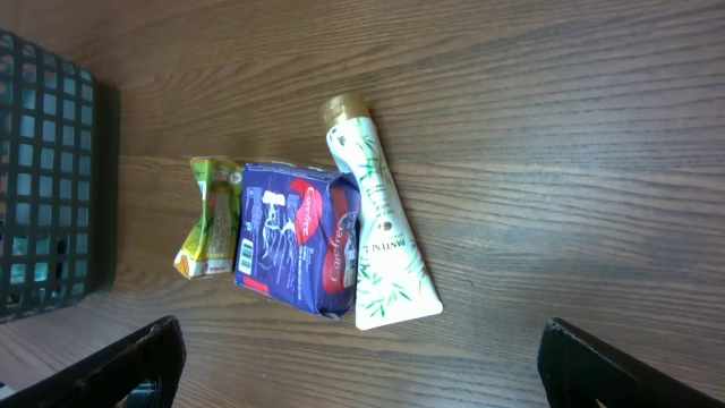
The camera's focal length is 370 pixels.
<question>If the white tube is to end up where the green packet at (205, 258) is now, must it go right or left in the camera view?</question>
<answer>Left.</answer>
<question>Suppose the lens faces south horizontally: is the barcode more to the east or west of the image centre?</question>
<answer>East.</answer>
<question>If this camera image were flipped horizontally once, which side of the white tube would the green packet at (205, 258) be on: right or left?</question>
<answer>Right.</answer>
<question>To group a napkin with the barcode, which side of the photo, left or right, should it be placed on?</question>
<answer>Left.</answer>
